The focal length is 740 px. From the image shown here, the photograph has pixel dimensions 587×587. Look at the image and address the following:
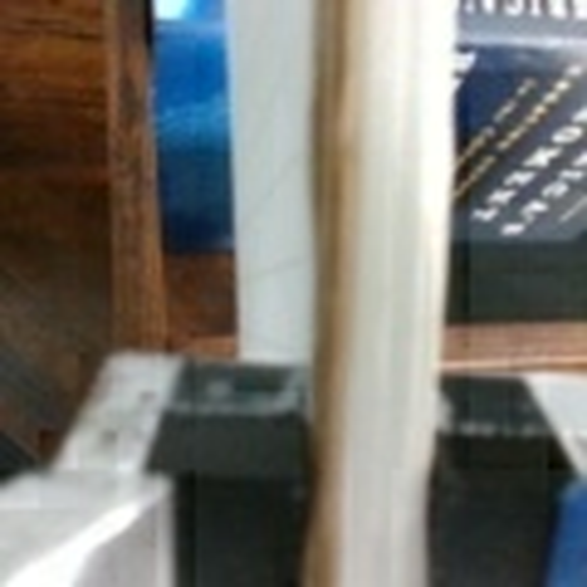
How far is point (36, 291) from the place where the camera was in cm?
34.4

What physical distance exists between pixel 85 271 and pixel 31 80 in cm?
9.4

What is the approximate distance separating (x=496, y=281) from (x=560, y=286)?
51 millimetres

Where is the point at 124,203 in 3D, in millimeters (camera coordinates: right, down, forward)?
(-53, -31, 204)

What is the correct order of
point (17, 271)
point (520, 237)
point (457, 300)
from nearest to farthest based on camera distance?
point (17, 271) < point (520, 237) < point (457, 300)

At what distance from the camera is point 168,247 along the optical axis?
1.158 feet

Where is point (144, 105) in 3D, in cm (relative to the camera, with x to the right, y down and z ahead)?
(-5.0, -6.1, 21.4)

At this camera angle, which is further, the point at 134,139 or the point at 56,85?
the point at 56,85

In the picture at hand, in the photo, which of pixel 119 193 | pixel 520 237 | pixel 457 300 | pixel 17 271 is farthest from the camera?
pixel 457 300

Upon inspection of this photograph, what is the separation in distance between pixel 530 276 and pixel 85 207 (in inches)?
12.66

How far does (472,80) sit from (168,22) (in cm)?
10.6

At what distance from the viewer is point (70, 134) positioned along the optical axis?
0.325m

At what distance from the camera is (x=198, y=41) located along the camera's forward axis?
22.1 centimetres

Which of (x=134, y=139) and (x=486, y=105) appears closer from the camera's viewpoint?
(x=134, y=139)

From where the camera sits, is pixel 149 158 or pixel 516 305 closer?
pixel 149 158

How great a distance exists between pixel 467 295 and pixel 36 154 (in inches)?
12.00

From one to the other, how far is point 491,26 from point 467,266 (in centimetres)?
29.5

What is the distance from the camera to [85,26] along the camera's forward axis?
0.861 feet

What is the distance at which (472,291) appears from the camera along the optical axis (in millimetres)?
527

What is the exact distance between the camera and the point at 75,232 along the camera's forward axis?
35.6cm

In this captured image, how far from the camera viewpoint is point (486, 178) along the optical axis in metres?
0.335

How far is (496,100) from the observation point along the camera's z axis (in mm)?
273

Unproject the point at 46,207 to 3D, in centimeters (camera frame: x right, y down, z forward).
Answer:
(-12.9, -5.2, 35.6)
